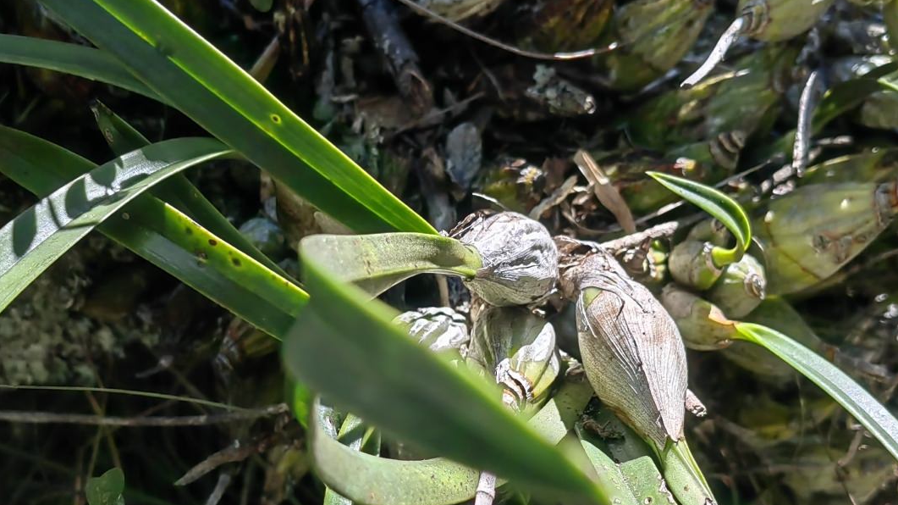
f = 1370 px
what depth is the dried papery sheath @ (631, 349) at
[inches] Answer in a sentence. The dried papery sheath @ (631, 349) is at a depth of 14.9 in.
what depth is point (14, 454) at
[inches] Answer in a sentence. Point (14, 454) is at a depth of 21.3 in.
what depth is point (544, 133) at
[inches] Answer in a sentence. Point (544, 133) is at a depth of 19.4 in.
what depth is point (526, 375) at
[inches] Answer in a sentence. Point (526, 375) is at a depth of 15.2 in.
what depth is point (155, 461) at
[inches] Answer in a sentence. Point (155, 461) is at a depth of 21.4 in.
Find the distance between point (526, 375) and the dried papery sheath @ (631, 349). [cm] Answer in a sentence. The 3D distance between point (526, 375) and the dried papery sheath @ (631, 349) comes to 3.0 cm.
